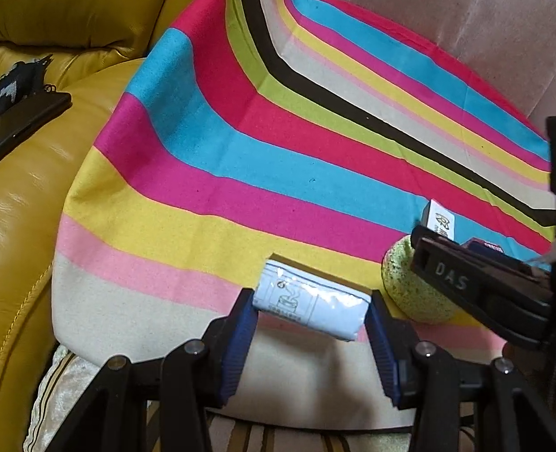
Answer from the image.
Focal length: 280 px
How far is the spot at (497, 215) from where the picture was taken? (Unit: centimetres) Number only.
32.9
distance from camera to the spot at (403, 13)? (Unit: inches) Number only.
15.0
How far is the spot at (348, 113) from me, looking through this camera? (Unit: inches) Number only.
13.4
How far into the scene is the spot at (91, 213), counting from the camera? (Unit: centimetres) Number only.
14.6
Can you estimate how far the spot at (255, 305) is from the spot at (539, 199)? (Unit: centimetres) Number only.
68.6
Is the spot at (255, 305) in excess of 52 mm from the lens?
Yep
